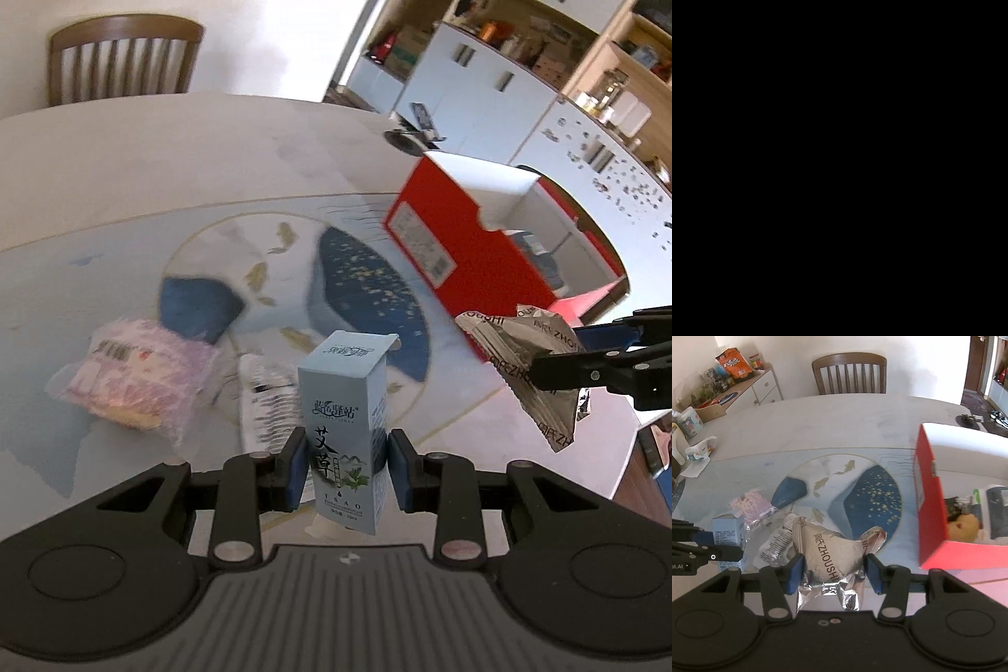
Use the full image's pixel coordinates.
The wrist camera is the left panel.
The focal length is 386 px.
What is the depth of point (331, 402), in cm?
11.8
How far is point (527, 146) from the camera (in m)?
1.738
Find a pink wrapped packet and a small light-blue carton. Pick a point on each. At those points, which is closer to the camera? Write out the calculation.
Pink wrapped packet: pixel (146, 373), depth ≈ 19.6 cm
Small light-blue carton: pixel (347, 419), depth ≈ 11.8 cm
Depths: 11.8 < 19.6
Closer to the camera: small light-blue carton
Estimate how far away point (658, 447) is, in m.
1.493
